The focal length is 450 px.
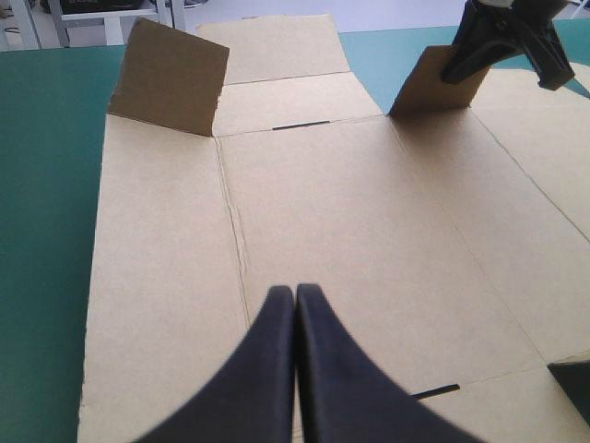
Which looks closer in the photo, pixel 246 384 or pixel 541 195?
pixel 246 384

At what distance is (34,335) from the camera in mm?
307

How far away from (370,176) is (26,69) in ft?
1.611

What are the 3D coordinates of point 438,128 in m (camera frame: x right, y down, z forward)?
(0.163, -0.078, 0.509)

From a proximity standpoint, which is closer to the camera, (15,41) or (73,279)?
(73,279)

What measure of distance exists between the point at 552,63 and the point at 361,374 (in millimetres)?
387

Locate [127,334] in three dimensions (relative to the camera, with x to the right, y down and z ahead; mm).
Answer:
(-98, 81, 275)

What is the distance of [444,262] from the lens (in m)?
0.366

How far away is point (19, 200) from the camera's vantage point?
41.2 centimetres

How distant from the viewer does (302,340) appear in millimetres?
92

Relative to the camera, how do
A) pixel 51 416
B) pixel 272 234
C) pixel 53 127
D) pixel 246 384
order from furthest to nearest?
pixel 53 127
pixel 272 234
pixel 51 416
pixel 246 384

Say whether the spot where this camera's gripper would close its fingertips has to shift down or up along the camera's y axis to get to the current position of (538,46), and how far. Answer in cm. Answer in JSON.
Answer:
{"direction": "up", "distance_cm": 15.7}

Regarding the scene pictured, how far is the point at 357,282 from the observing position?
1.114ft

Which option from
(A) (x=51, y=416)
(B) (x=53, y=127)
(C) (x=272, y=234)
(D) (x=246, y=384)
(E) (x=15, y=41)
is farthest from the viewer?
(E) (x=15, y=41)

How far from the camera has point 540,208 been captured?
1.389ft

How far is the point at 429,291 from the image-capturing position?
343 mm

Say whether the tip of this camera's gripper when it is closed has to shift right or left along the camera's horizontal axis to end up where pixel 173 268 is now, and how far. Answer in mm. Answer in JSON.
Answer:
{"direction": "left", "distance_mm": 83}

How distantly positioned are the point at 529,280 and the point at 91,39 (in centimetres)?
174.7

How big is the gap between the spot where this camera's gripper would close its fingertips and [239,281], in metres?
0.209

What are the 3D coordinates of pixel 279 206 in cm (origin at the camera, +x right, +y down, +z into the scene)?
(-1.0, 0.6, 38.4)

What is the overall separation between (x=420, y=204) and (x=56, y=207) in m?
0.325

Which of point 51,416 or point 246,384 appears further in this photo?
point 51,416

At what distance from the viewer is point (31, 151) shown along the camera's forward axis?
1.546 feet

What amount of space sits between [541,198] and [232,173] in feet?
0.950

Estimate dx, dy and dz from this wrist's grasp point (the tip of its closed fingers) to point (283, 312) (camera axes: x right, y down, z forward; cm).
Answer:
(-0.3, -0.7, -2.0)

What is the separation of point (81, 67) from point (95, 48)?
68 millimetres

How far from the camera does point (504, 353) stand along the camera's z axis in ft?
1.005
